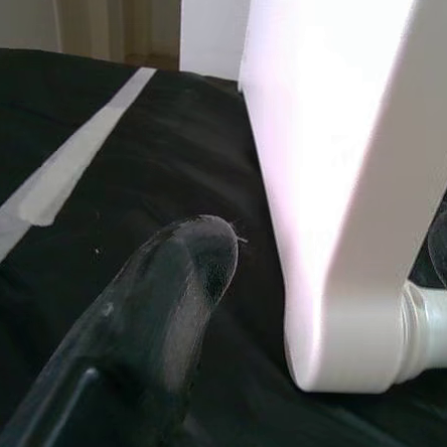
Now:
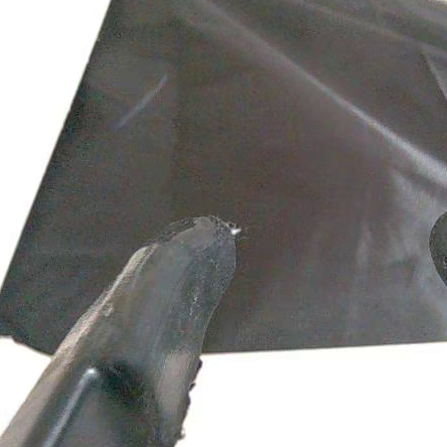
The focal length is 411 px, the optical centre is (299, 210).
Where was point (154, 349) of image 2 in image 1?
on the gripper
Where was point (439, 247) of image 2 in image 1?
on the gripper
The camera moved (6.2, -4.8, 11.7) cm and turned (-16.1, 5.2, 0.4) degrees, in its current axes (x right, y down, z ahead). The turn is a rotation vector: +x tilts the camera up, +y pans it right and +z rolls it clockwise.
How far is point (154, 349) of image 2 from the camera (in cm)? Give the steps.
In image 1: it moves with the camera, so can't triangulate
Depth ≈ 5.9 cm
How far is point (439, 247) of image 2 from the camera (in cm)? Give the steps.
In image 1: it moves with the camera, so can't triangulate
Depth ≈ 10.0 cm
